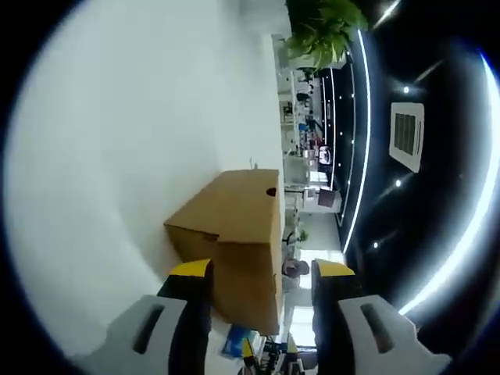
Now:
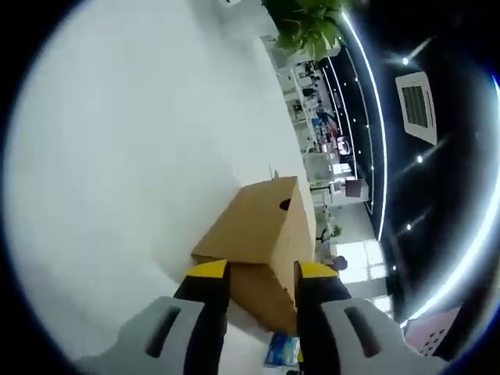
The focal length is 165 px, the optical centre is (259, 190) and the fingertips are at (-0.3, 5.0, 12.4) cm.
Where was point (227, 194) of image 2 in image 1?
[207, 175]
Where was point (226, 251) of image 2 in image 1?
[203, 226]
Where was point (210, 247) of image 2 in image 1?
[185, 219]
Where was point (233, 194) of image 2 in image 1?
[213, 176]
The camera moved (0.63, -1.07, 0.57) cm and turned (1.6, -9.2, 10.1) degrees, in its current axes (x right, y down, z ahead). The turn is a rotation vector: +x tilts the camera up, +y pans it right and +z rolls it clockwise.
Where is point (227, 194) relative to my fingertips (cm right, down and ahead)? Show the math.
Match in image 1: (207, 175)
Lens distortion: small
With the camera's turn undone = (207, 175) rotated by (-1.6, 9.2, -10.1) degrees = (234, 187)
Shift in x = 234 − 227 = 7 px, too small to triangulate
Depth ≈ 23.6 cm
Right of the camera = (x − centre x) × depth ÷ focal length = (227 − 259) × 23.6 ÷ 165 = -4.6 cm
Down from the camera = (y − centre y) × depth ÷ focal length = (194 − 190) × 23.6 ÷ 165 = 0.6 cm
Offset = (right, down, depth) − fingertips = (-4.6, 0.6, 23.6) − (-0.3, 5.0, 12.4) = (-4.3, -4.4, 11.2) cm
Would the fingertips close on that exact spot? no
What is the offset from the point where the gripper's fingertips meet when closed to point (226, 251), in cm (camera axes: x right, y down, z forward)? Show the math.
Match in image 1: (203, 226)
Lens distortion: small
With the camera's turn undone = (203, 226) rotated by (-1.6, 9.2, -10.1) degrees = (238, 236)
Shift in y = 236 − 251 = -15 px
Pixels from centre = 236 − 190 = 46 px
Depth = (focal length × move down − pixels from centre × move ahead) ÷ shift = (165 × (-1.07) − 46 × 0.57) ÷ (-15) = (-176.55 − 26.22) ÷ (-15) = -202.77 ÷ (-15) = 13.5 cm
Right of the camera ≈ -2.9 cm
Down from the camera ≈ 5.3 cm
Offset = (right, down, depth) − fingertips = (-2.9, 5.3, 13.5) − (-0.3, 5.0, 12.4) = (-2.6, 0.3, 1.1) cm
Would the fingertips close on that exact spot? maybe
